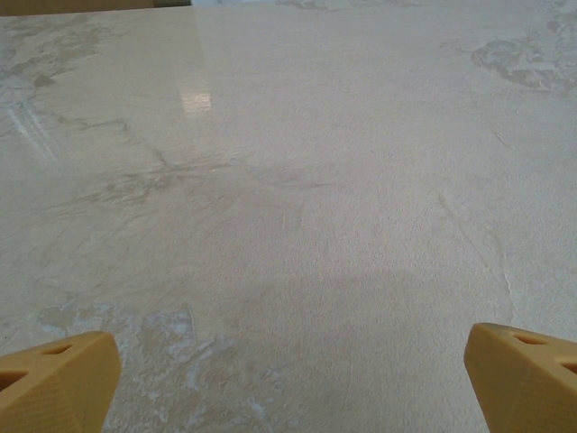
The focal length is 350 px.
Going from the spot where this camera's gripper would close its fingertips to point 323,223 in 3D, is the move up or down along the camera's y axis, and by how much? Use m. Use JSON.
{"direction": "up", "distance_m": 0.029}

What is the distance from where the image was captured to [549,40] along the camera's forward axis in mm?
313

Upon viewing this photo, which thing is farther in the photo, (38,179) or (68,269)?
(38,179)

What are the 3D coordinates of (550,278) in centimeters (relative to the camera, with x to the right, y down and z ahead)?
(13.1, 3.2, 17.1)

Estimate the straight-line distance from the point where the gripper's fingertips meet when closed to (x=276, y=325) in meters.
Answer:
0.068

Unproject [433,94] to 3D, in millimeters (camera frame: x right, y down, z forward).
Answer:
(113, -91, 266)

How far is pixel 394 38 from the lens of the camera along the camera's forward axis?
1.050ft

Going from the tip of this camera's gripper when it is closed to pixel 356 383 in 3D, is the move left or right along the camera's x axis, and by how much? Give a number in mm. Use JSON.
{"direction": "right", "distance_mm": 29}

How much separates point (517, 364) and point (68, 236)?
0.207 metres

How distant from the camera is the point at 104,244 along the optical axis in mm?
188

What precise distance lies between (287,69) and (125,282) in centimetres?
20.9

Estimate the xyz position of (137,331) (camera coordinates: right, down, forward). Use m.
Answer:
(-0.067, 0.053, 0.159)

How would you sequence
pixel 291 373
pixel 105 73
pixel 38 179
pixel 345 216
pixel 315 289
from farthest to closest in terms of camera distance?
pixel 105 73, pixel 38 179, pixel 345 216, pixel 315 289, pixel 291 373

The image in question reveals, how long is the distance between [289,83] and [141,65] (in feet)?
0.428

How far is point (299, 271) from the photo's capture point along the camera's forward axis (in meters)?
0.177

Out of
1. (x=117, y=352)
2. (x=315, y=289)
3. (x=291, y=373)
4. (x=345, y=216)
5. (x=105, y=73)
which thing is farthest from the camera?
(x=105, y=73)

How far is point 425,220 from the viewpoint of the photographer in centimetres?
19.4

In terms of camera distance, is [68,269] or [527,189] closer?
[68,269]

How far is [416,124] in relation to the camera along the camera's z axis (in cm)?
24.5

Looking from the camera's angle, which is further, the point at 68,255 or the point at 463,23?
the point at 463,23

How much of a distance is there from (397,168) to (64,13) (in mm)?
383

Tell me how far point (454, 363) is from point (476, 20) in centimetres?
33.6

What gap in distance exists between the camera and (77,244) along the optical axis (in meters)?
0.188

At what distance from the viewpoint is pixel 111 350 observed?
0.092 m

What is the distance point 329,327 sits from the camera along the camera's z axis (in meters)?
0.159

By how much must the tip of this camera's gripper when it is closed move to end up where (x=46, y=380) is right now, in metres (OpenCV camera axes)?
(-0.048, -0.001, -0.025)

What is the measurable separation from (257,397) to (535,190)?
0.635 feet
